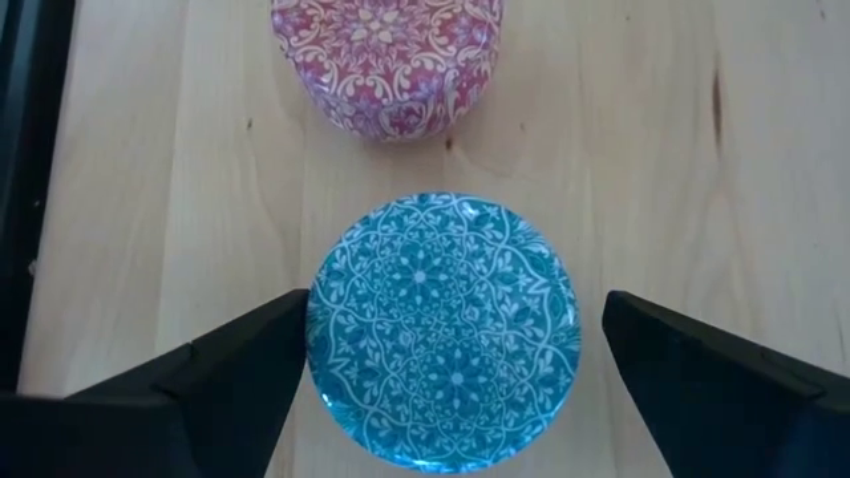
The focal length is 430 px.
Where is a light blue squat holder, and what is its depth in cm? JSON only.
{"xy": [445, 333], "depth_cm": 9.4}
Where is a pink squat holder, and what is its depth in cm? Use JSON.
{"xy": [388, 60], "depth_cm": 10.6}
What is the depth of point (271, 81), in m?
0.153
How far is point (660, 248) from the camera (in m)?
0.133
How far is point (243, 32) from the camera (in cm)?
15.8
